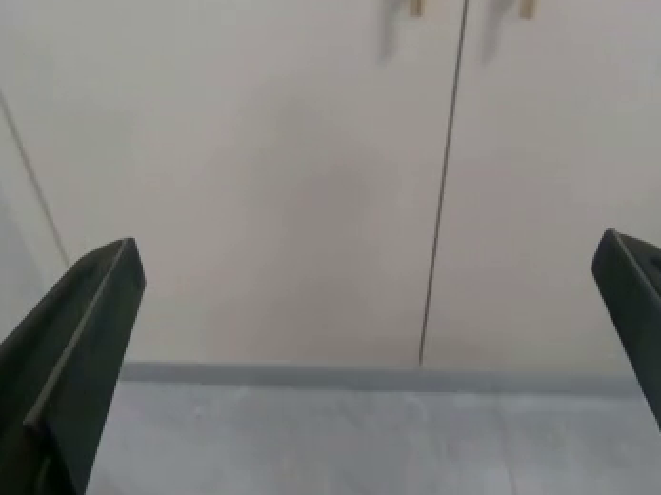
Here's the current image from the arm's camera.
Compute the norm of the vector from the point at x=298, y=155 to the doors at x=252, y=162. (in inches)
1.7
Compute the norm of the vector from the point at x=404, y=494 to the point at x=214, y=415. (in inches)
10.5
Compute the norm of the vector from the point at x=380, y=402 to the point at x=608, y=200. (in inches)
16.0
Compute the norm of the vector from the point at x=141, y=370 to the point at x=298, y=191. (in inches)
15.9
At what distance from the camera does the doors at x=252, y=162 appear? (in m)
0.555
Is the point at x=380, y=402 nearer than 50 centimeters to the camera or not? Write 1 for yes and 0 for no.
0
